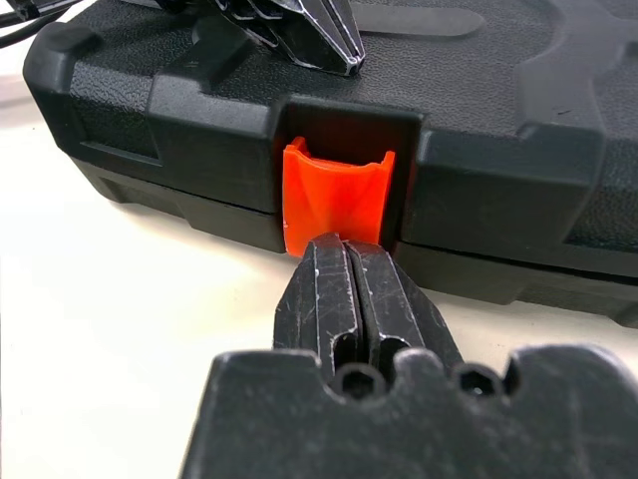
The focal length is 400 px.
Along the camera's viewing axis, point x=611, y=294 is 10.7cm out.
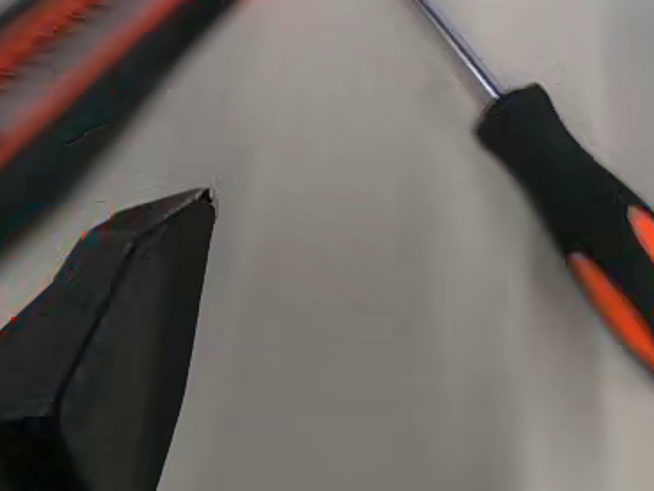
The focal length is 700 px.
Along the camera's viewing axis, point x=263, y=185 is 15.0cm out.
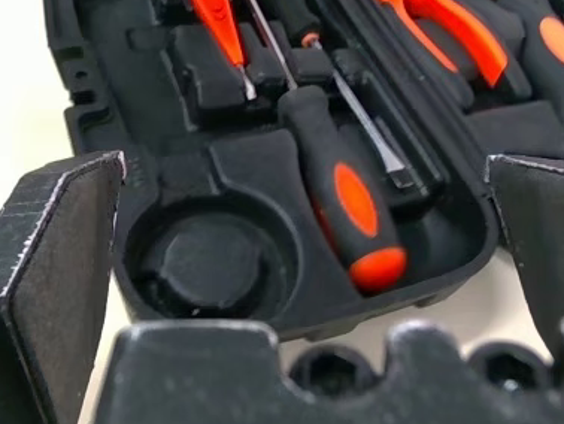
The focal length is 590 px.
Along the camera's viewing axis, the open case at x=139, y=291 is 19.0cm out.
